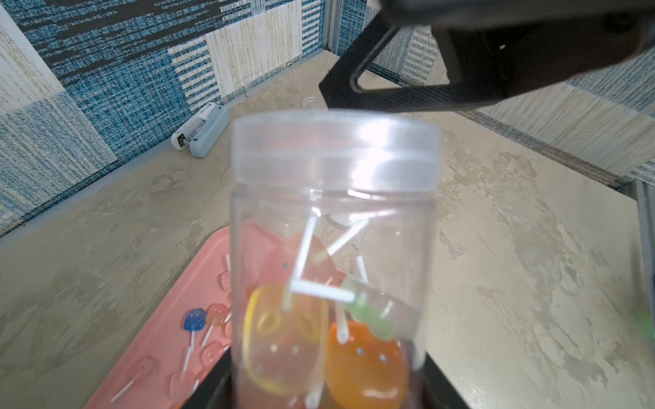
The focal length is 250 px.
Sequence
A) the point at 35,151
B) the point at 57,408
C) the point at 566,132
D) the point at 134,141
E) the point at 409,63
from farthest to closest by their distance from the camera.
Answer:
the point at 409,63 → the point at 566,132 → the point at 134,141 → the point at 35,151 → the point at 57,408

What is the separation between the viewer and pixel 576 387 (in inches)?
10.79

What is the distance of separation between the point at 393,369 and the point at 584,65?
0.348 ft

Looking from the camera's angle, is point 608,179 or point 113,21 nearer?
point 113,21

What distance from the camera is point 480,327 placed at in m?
0.300

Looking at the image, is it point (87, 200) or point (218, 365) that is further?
point (87, 200)

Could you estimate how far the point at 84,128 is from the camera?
1.150 feet

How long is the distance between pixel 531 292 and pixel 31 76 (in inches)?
25.76

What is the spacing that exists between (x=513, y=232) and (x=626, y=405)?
198 millimetres

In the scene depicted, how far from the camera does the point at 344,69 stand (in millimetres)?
100

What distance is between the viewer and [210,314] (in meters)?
0.277

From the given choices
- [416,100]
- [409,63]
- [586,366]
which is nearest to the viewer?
[416,100]

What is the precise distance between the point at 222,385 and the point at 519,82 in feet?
0.477

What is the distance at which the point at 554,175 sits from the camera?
18.06 inches

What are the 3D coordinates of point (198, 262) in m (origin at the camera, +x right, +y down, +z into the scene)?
(-0.156, 0.066, 0.306)

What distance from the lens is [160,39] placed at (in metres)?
0.374

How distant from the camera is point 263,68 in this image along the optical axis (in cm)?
56.1

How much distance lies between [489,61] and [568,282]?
1.259 ft

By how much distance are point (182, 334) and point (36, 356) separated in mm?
137

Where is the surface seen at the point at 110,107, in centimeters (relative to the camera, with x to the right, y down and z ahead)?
(-31.4, -13.1, 36.4)

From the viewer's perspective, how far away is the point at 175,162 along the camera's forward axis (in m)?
0.399

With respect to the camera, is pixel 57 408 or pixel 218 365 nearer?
pixel 218 365

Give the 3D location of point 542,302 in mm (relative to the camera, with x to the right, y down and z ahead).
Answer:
(276, 118, 324)
